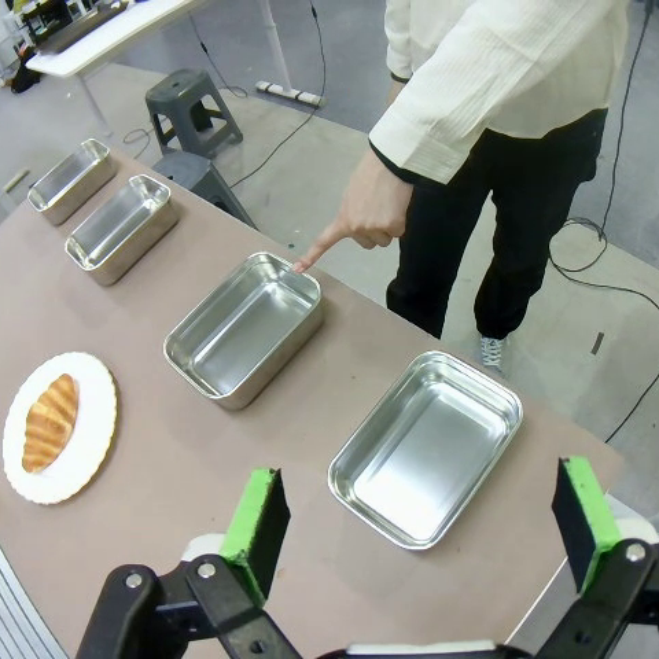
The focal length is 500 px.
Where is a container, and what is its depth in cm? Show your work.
Location: (411, 467)
Opposite edges: (375, 409), (478, 486)
Size in pixels = √((478 - 375)² + (486 - 409)²) = 129 px
True size ≈ 13.4 cm
Depth = focal length · true size / size in pixels = 500 · 13.4 / 129 = 51.9 cm
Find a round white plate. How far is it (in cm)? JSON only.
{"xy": [62, 479], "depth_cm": 51.8}
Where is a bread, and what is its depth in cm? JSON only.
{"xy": [51, 422], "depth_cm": 53.0}
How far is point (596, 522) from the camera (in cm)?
10.4
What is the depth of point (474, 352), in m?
1.607
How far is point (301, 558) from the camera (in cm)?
47.0
